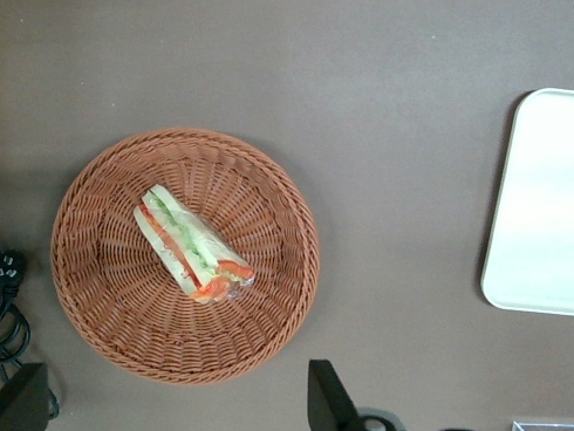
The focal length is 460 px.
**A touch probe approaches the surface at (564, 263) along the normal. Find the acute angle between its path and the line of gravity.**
1°

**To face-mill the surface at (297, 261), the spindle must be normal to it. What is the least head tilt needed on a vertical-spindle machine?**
63°

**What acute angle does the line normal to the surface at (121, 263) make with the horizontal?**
89°

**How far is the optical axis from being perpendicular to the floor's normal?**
76°

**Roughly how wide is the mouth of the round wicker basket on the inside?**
10.7 inches

